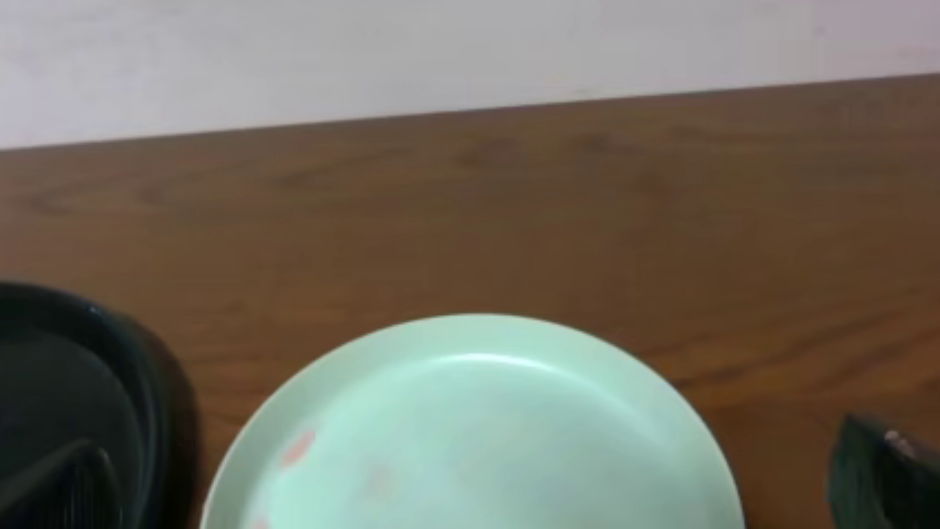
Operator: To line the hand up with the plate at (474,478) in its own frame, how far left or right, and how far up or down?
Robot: Move 0.008m to the right and 0.139m down.
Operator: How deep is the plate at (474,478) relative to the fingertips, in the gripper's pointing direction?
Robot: The plate at (474,478) is 0.146m ahead.
